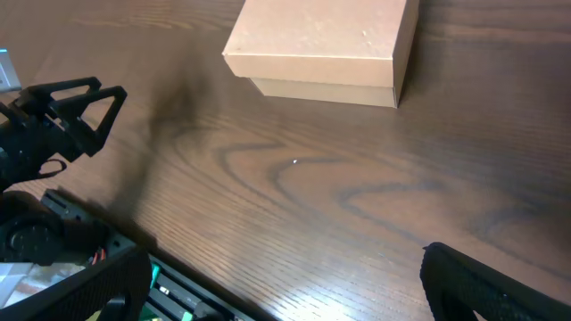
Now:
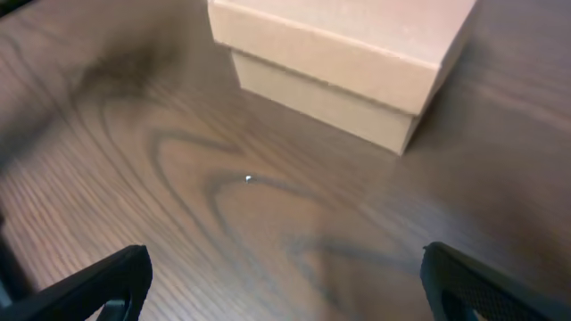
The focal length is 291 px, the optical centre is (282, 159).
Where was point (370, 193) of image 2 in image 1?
[382, 143]
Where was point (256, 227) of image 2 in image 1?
[312, 193]
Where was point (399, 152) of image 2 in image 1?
[394, 106]
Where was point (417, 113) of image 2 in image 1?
[392, 85]
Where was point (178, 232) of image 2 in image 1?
[264, 212]
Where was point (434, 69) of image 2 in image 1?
[391, 60]
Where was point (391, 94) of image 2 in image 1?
[370, 79]
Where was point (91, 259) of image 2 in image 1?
[219, 245]
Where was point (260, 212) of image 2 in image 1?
[312, 182]
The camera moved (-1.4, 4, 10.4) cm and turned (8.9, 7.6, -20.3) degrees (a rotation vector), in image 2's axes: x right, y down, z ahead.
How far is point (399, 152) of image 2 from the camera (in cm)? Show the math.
Same point in image 1: (394, 106)
Lens distortion: small
With the camera's turn undone = (394, 106) rotated by (-8.9, -7.6, 20.3) degrees = (355, 186)
Parallax in x = 355 − 399 = -44 px
Pixels from centre = 355 − 282 = 73 px
Depth = (focal length × move right − pixels from centre × move ahead) ÷ parallax = (291 × (-1.4) − 73 × 10.4) ÷ (-44) = (-407.4 − 759.2) ÷ (-44) = -1166.6 ÷ (-44) = 26.5 cm
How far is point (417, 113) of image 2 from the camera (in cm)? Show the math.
Same point in image 1: (392, 85)
Lens distortion: small
With the camera's turn undone = (392, 85) rotated by (-8.9, -7.6, 20.3) degrees = (359, 166)
Parallax in x = 359 − 417 = -58 px
Pixels from centre = 359 − 282 = 77 px
Depth = (focal length × move right − pixels from centre × move ahead) ÷ parallax = (291 × (-1.4) − 77 × 10.4) ÷ (-58) = (-407.4 − 800.8) ÷ (-58) = -1208.2 ÷ (-58) = 20.8 cm
